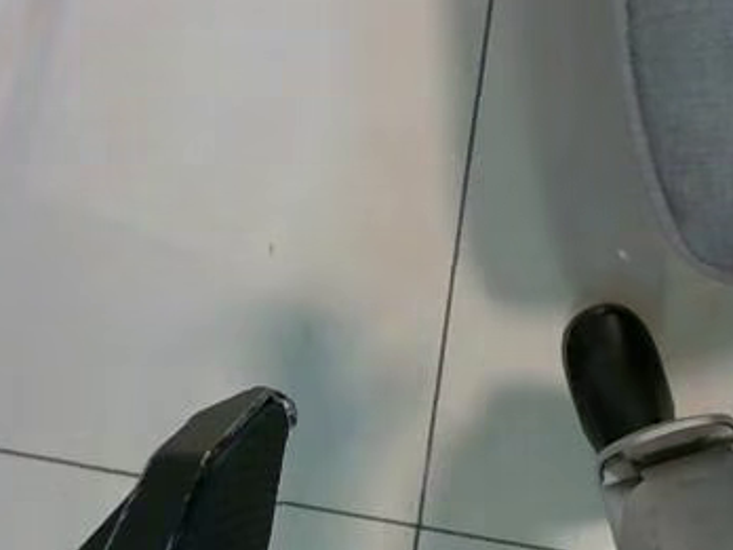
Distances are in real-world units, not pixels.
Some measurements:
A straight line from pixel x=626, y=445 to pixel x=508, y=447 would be 305 mm long.
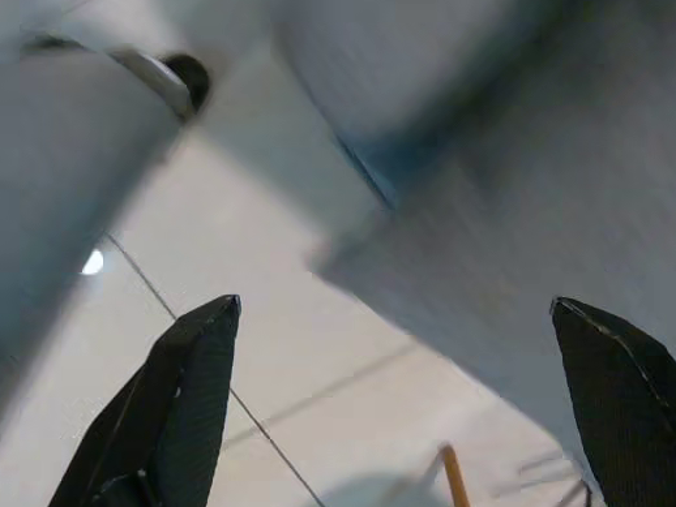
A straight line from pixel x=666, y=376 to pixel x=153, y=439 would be 74 mm long.
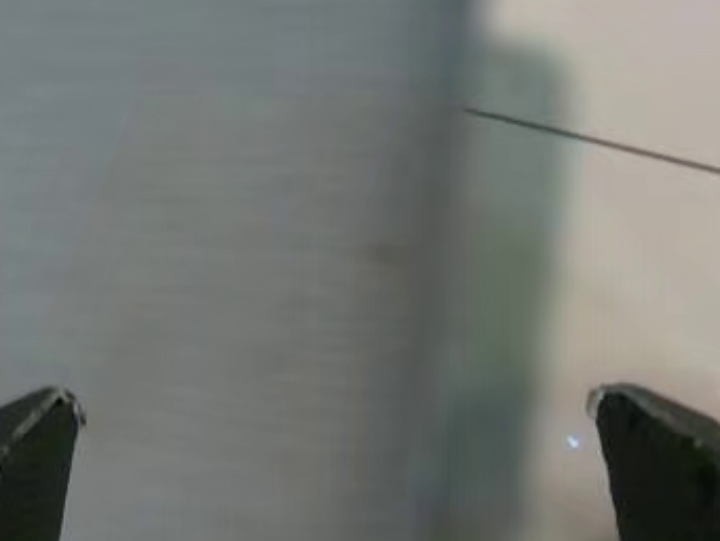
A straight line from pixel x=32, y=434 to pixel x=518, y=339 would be 695 mm long.
